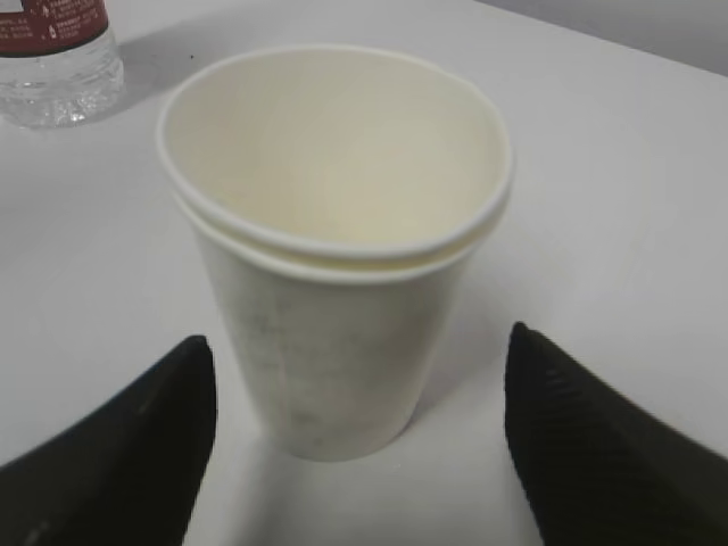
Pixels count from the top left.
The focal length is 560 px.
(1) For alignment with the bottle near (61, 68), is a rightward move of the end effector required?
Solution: No
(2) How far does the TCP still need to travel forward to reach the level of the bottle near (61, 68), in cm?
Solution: 16.5 centimetres
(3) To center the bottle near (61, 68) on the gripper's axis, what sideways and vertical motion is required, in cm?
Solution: Left by 12.9 centimetres, up by 4.4 centimetres
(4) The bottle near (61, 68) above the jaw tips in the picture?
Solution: Yes
